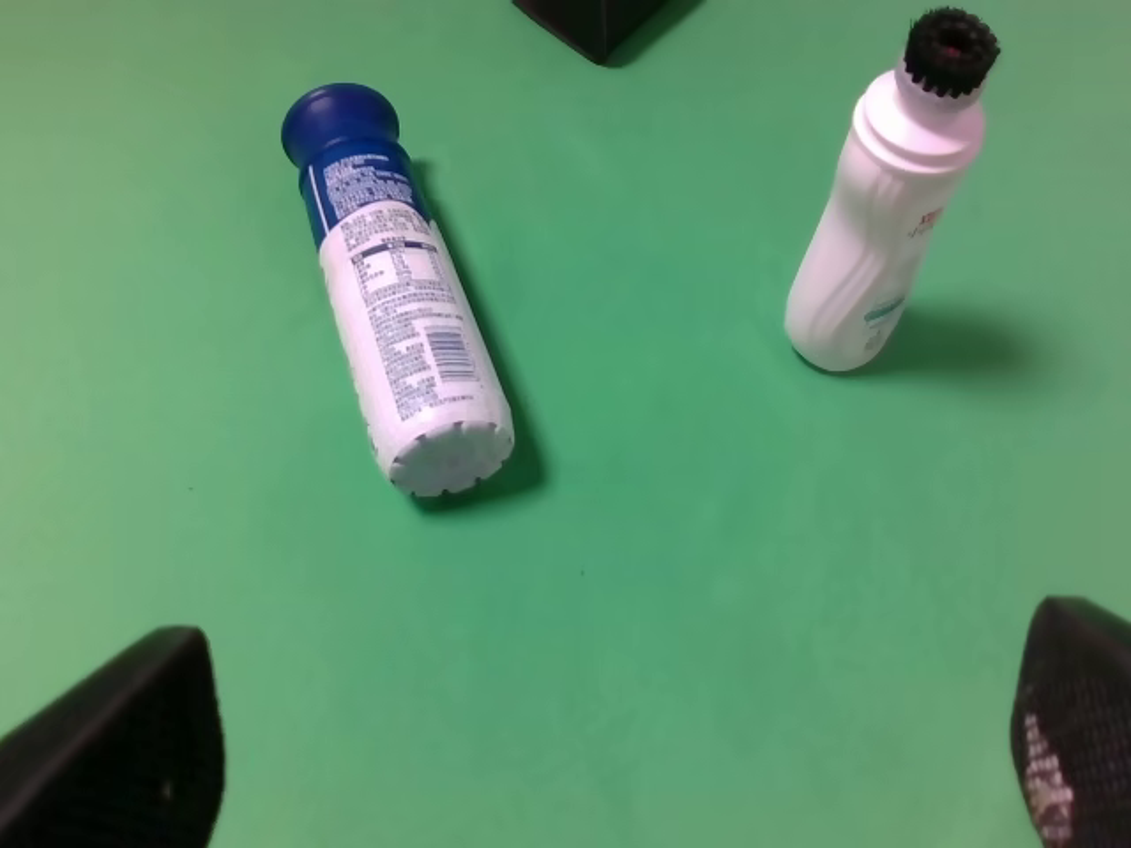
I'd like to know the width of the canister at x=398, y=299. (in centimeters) 4.7cm
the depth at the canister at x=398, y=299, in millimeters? 376mm
